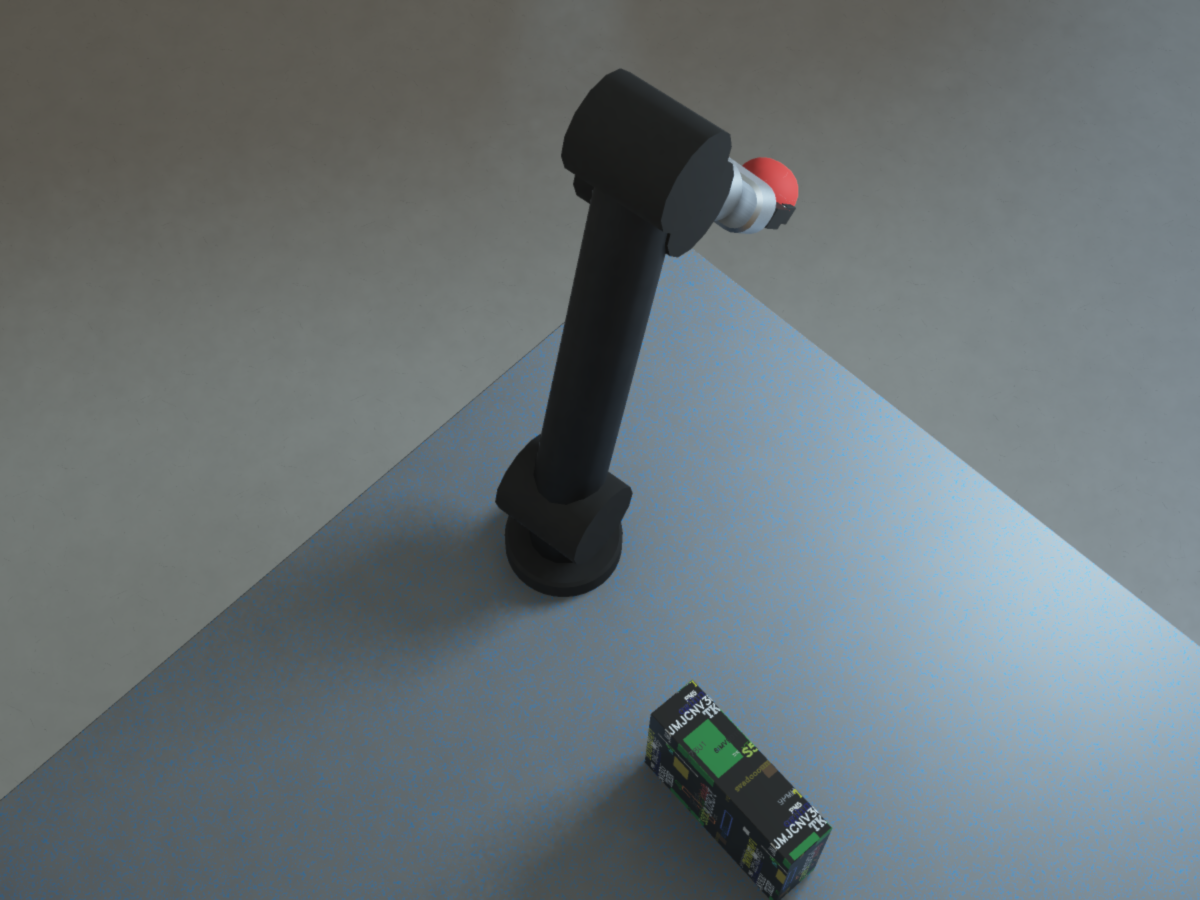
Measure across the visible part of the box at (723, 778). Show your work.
Real size ≈ 24.2 cm
Endpoints: (658, 707), (809, 873)
Size in the image = √((809 − 658)² + (873 − 707)²) = 224 px
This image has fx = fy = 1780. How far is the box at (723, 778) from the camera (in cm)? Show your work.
Distance = focal length × real size / size in the image = 1780 × 24.2 / 224 = 192.3 cm
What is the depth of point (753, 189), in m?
1.853
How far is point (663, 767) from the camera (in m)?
1.974
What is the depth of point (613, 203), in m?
1.651
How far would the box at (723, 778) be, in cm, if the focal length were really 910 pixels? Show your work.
Distance = focal length × real size / size in the image = 910 × 24.2 / 224 = 98.3 cm
